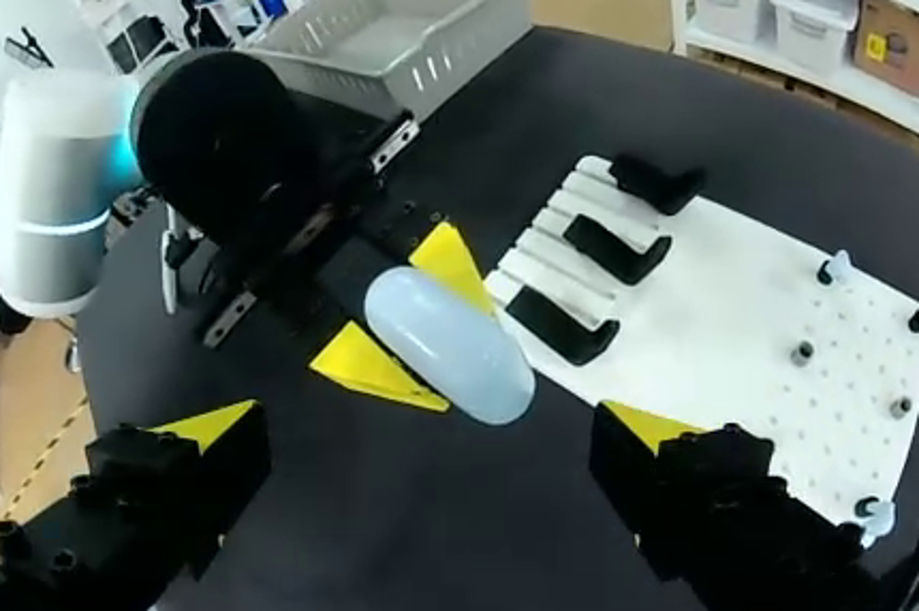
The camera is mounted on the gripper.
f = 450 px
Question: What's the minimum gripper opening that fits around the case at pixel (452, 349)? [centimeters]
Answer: 2.3

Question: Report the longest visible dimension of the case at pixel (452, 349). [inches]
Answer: 2.2

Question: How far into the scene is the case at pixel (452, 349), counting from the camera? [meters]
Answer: 0.111

